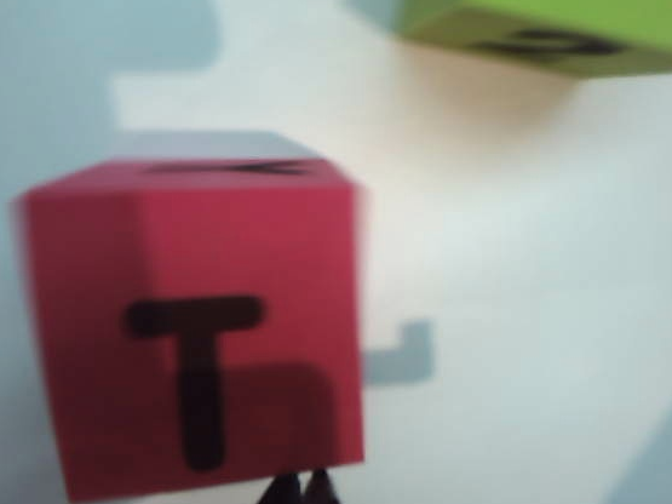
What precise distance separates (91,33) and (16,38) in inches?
0.59

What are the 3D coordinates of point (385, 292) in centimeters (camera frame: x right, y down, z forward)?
(1.3, 1.1, 14.3)

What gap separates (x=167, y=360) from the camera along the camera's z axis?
8.2 centimetres

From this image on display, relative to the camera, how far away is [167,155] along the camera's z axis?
12.8cm

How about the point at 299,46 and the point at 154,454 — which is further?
the point at 299,46

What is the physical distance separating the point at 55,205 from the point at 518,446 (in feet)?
0.464

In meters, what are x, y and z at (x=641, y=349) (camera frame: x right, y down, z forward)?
(0.089, 0.029, 0.158)

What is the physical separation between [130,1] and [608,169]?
0.121 m

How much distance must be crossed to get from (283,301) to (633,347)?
12.2cm

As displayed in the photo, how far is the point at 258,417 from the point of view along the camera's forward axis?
0.283ft

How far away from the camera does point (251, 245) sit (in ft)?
0.263

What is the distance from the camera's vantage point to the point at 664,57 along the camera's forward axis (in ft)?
0.300

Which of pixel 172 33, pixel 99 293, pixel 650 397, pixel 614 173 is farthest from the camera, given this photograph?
pixel 650 397

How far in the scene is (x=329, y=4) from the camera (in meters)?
0.124

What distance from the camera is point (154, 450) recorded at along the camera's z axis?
0.278ft

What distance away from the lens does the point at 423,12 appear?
10.6cm

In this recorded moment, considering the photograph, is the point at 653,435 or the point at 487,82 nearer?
the point at 487,82

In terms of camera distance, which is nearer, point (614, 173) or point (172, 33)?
point (172, 33)

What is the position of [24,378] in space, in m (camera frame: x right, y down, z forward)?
(-0.076, 0.031, 0.137)

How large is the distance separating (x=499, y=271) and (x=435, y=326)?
2.3 cm

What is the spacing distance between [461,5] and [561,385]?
117 mm

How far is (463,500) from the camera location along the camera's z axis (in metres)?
0.164

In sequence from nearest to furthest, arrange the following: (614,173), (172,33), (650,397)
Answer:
(172,33), (614,173), (650,397)
